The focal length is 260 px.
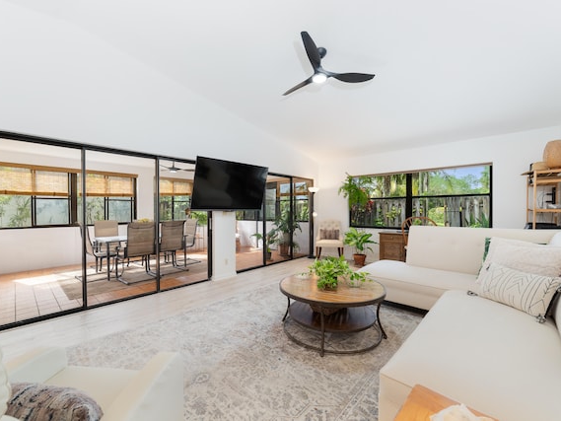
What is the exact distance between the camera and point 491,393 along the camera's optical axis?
114 centimetres

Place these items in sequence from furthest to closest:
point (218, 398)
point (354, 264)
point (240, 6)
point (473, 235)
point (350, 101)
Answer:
point (354, 264) → point (350, 101) → point (473, 235) → point (240, 6) → point (218, 398)

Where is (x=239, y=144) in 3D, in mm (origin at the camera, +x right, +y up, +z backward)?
(-750, 1181, -4664)

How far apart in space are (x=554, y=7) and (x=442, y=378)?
297cm

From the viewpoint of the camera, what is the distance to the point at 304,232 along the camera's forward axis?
256 inches

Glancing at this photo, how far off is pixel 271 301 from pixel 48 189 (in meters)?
3.72

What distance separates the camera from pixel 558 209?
352 centimetres

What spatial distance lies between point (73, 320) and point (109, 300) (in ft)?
1.83

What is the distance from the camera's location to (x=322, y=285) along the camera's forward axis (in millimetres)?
2468

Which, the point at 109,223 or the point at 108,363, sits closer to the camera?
the point at 108,363

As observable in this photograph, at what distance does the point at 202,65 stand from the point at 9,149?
2.66 meters

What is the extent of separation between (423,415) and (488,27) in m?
3.11

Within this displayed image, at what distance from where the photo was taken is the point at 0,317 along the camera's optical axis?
8.86 ft

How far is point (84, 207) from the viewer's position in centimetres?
323

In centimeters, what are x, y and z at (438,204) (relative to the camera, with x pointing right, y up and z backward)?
(307, 12, -526)

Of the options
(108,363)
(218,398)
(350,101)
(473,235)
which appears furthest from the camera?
(350,101)

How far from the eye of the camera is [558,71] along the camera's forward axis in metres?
2.94

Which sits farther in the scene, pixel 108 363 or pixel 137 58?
pixel 137 58

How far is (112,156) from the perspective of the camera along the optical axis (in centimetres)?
345

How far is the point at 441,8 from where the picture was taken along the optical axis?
2.27 m

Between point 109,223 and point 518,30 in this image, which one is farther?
point 109,223

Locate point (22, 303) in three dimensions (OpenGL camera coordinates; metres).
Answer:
(-3.17, -1.14, -3.09)

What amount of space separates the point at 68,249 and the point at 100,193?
133cm
